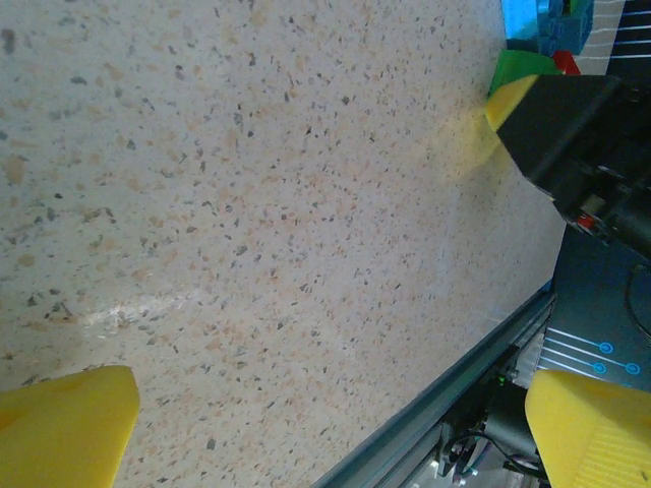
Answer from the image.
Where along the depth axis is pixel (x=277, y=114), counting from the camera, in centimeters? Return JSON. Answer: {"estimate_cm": 12.9}
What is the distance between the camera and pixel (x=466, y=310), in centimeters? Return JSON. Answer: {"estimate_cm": 32.6}
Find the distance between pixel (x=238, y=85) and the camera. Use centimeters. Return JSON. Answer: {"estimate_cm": 11.5}
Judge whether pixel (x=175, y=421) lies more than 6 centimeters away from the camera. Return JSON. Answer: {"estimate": true}
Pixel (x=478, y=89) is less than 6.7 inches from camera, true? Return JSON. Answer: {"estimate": false}
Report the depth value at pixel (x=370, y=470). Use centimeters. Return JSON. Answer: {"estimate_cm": 25.7}
